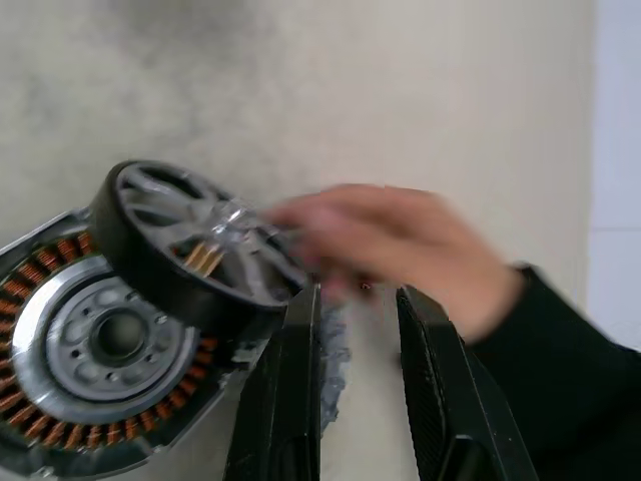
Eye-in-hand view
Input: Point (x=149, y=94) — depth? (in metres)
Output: 0.162 metres
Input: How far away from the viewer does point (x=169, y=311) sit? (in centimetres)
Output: 10.0 centimetres
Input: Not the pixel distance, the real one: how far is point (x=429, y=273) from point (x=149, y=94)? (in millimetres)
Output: 138 millimetres
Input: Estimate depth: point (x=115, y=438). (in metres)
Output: 0.129 metres
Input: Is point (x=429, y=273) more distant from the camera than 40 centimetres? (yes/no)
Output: no
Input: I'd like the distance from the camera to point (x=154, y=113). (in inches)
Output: 6.4 inches
